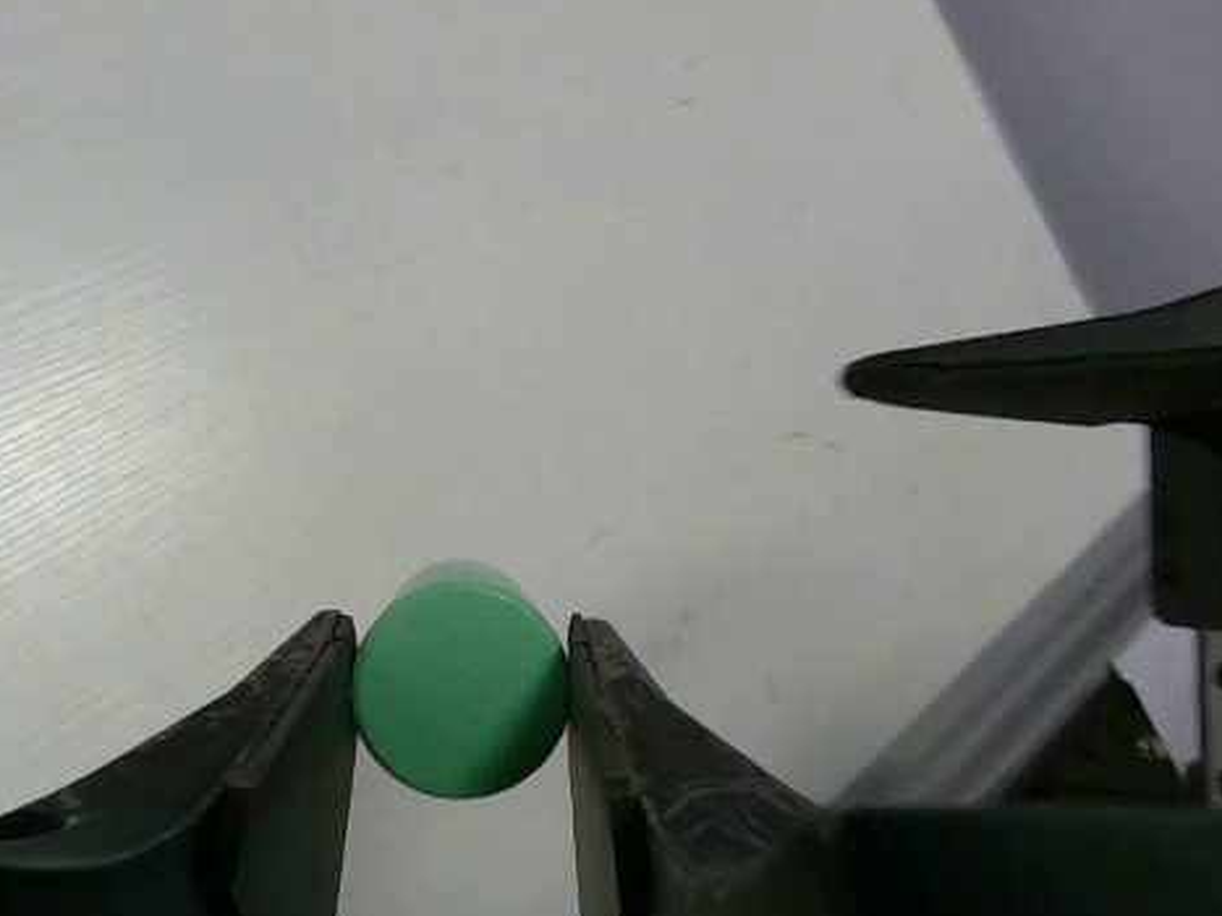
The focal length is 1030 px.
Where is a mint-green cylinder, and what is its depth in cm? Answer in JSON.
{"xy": [456, 681], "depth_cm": 13.7}
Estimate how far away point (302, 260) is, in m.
0.380
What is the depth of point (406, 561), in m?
0.381
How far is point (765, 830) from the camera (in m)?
0.073
